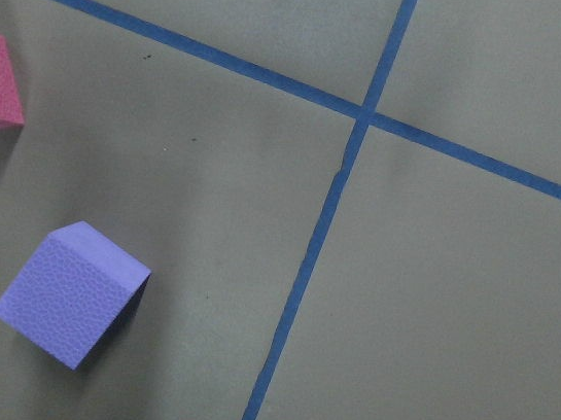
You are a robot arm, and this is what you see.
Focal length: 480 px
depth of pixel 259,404 about 0.357 metres
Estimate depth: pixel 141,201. about 0.337 metres
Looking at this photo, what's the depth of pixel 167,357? about 0.349 metres
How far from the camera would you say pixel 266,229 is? about 0.344 metres
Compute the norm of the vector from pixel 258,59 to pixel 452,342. about 0.253 metres
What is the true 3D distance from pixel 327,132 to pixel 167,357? about 0.201 metres
